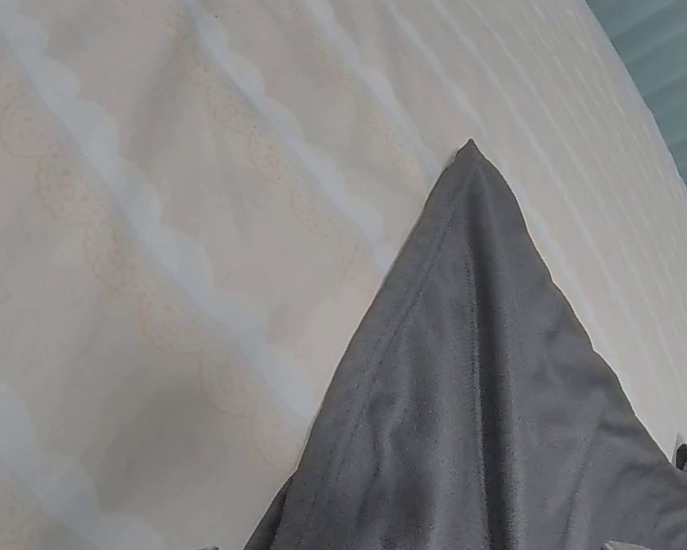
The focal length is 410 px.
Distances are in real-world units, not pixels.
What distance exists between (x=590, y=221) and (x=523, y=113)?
12.3 cm

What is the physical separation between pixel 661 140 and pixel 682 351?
0.69m

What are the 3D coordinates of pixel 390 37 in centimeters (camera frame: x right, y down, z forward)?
(2.6, -15.9, 26.2)

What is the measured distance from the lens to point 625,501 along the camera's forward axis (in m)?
0.24

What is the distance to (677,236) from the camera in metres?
0.64

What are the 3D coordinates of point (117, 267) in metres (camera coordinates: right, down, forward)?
(-0.074, -0.005, 0.130)

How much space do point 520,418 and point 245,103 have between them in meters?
0.20

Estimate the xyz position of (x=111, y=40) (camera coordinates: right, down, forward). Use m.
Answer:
(-0.096, -0.098, 0.153)

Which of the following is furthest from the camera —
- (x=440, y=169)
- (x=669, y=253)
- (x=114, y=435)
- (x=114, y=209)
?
(x=669, y=253)

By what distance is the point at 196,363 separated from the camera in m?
0.13

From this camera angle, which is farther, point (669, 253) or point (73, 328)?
point (669, 253)

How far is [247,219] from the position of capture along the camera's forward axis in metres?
0.16

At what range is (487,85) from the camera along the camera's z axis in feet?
1.04

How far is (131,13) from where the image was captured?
0.16m

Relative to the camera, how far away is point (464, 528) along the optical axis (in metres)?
0.16

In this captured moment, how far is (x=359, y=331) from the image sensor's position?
17.3cm

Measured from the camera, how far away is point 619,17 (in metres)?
1.04

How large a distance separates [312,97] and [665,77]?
1440 mm

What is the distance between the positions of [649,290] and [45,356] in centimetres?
56.0

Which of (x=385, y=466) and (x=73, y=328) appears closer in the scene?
(x=73, y=328)

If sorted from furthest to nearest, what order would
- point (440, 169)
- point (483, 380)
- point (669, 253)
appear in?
point (669, 253) → point (440, 169) → point (483, 380)

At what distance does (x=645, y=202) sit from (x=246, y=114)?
616 millimetres

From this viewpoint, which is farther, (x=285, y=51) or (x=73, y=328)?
(x=285, y=51)
